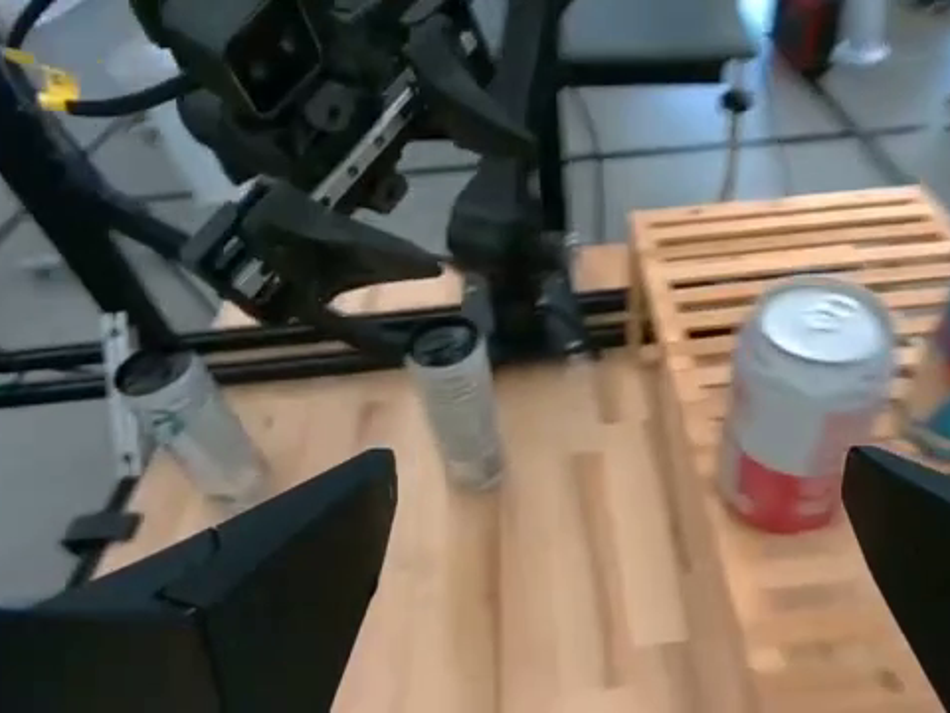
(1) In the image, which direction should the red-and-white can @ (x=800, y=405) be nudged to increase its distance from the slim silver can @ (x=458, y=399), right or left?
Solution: right
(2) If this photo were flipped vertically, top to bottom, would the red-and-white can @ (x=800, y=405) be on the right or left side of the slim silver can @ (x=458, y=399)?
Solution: right
